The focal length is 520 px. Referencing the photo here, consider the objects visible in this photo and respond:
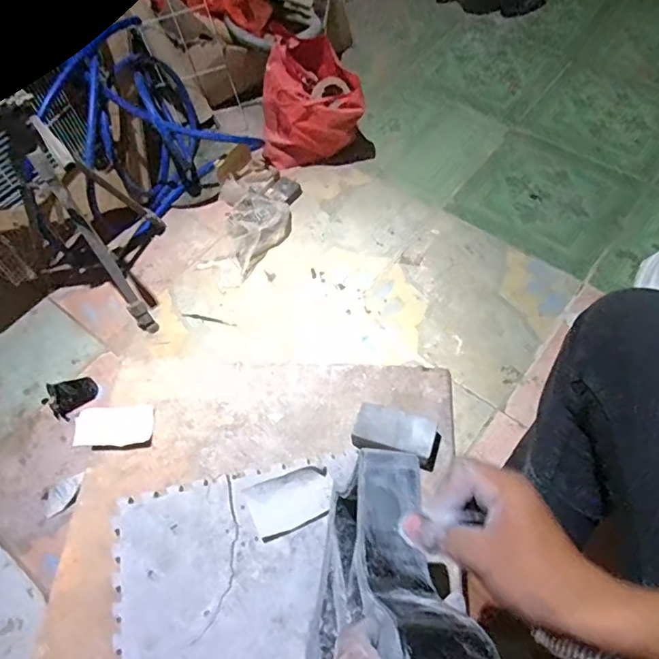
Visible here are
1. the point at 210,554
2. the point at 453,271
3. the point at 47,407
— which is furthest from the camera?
the point at 453,271

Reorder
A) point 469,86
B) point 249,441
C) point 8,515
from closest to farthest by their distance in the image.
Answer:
point 249,441, point 8,515, point 469,86

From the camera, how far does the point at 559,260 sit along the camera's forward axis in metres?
1.271

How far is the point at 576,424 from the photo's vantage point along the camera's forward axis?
526mm

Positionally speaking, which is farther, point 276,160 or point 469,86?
point 469,86

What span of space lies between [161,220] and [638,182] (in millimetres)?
1257

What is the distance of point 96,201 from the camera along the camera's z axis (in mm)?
1165

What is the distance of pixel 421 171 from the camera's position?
4.740 feet

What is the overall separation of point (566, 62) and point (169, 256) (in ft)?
4.254

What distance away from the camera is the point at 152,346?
119.4cm

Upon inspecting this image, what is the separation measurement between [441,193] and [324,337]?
526 mm

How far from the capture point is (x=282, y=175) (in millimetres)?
1418

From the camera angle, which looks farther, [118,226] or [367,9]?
[367,9]

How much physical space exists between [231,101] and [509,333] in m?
1.007

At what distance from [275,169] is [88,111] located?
0.459 m

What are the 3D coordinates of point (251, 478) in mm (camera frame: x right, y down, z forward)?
(-91, 173, 604)

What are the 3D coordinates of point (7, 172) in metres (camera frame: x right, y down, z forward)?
(-0.668, -0.326, 1.080)

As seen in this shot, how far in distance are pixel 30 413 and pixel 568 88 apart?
1657 millimetres

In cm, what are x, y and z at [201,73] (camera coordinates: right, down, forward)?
(-35.1, -69.8, 142.2)

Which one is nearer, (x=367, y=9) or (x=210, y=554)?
(x=210, y=554)

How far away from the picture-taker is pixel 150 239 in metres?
1.327

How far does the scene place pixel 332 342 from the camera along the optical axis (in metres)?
1.175

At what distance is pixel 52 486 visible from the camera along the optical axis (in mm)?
1033
